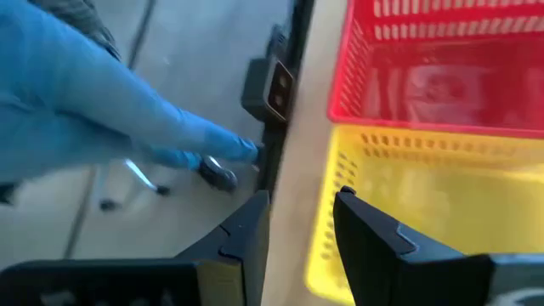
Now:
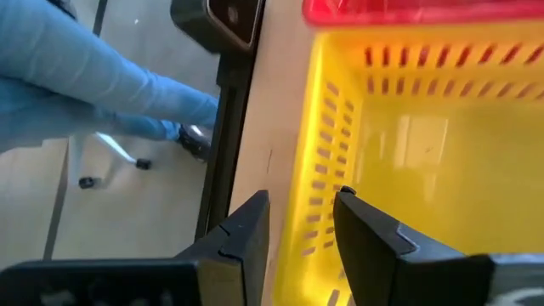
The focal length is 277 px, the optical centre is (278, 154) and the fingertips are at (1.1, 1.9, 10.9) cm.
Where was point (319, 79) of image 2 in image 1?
[334, 150]
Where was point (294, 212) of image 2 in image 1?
[315, 233]
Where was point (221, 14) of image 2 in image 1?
[272, 101]
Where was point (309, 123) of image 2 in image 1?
[327, 174]
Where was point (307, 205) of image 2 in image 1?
[325, 227]
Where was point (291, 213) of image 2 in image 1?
[314, 233]
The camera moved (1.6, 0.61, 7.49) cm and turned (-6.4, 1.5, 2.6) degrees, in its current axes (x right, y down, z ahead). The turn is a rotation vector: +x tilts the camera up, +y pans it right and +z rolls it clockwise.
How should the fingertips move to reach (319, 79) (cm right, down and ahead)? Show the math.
Match in image 1: (334, 150)
Lens distortion: small
Corrected for the turn = (334, 150) rotated by (6.4, -1.5, -2.6) degrees = (326, 117)
Parallax in y = 117 - 79 = 38 px
Pixels from centre = 117 - 154 = -37 px
Depth = (focal length × move down - pixels from centre × move ahead) / parallax = (277 × 0.61 - (-37) × 7.49) / 38 = (168.97 - (-277.13)) / 38 = 446.1 / 38 = 11.7 cm
Right of the camera = (x - centre x) × depth / focal length = (319 - 278) × 11.7 / 277 = 1.7 cm
Down from the camera = (y - centre y) × depth / focal length = (79 - 154) × 11.7 / 277 = -3.2 cm
Offset = (right, down, depth) - fingertips = (1.7, -3.2, 11.7) - (1.1, 1.9, 10.9) = (0.6, -5.1, 0.8) cm
Is that point where the fingertips would close? no
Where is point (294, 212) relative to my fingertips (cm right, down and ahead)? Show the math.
Match in image 1: (315, 233)
Lens distortion: small, but the shift is too small to rely on once the turn is undone
Estimated depth ≈ 10.5 cm
Right of the camera = (x - centre x) × depth / focal length = (294 - 278) × 10.5 / 277 = 0.6 cm
Down from the camera = (y - centre y) × depth / focal length = (212 - 154) × 10.5 / 277 = 2.2 cm
Offset = (right, down, depth) - fingertips = (0.6, 2.2, 10.5) - (1.1, 1.9, 10.9) = (-0.5, 0.3, -0.4) cm
Is that point where the fingertips would close? yes
